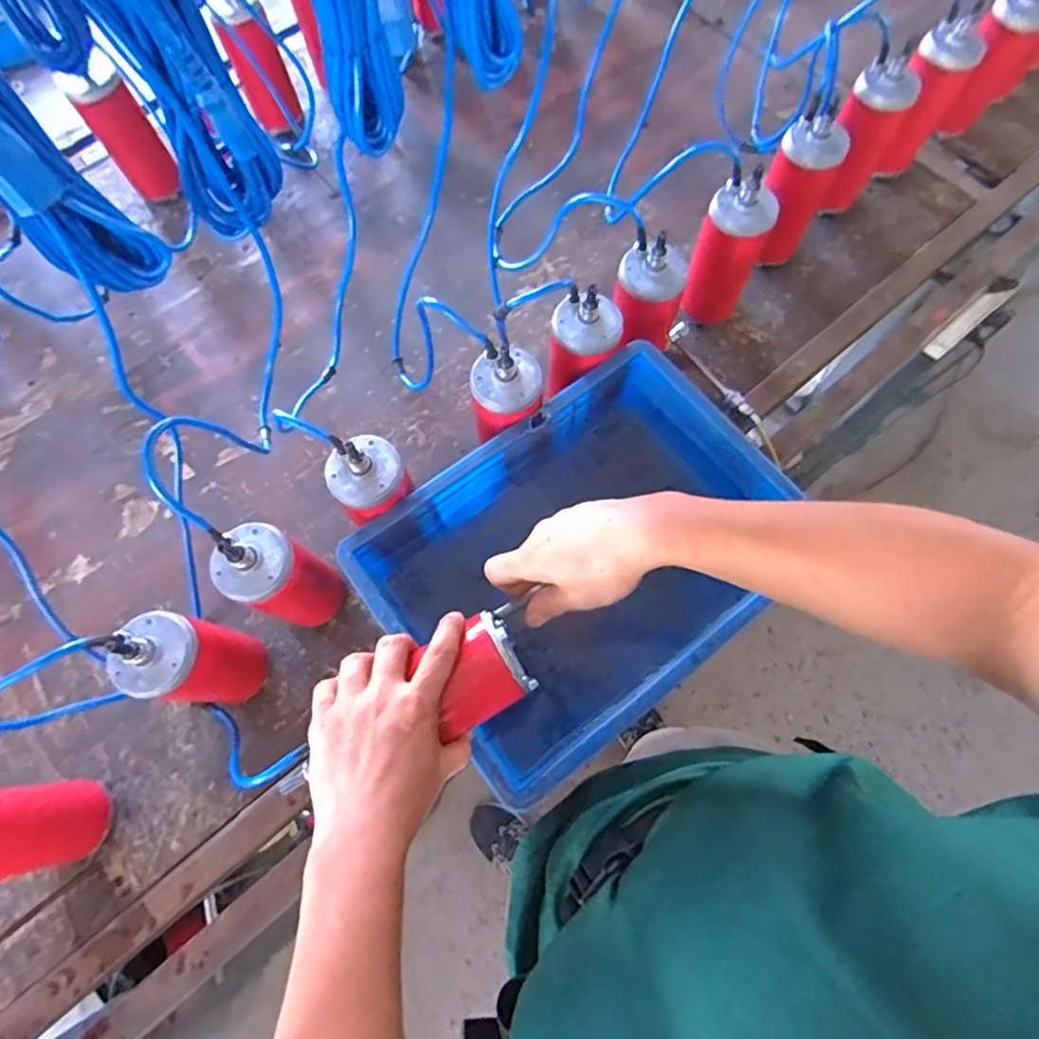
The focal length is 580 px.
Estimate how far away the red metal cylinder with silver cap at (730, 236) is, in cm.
71.7
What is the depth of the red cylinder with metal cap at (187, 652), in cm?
57.6
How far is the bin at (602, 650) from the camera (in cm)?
62.0
